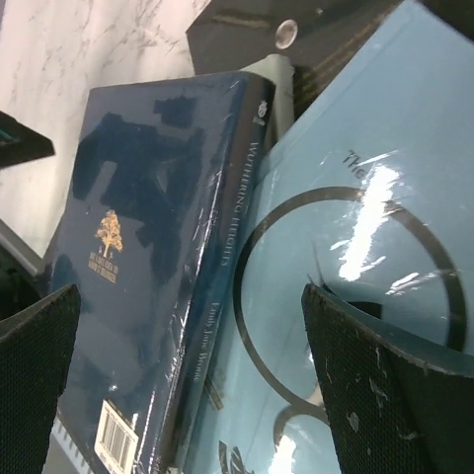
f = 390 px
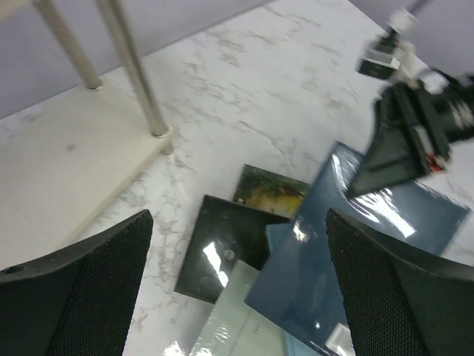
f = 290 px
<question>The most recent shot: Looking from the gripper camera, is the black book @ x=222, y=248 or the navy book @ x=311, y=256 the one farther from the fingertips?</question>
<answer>black book</answer>
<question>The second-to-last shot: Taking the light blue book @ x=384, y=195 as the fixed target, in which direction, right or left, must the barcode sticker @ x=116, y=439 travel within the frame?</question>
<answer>right</answer>
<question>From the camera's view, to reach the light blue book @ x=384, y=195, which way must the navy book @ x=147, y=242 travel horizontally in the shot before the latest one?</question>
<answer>right</answer>
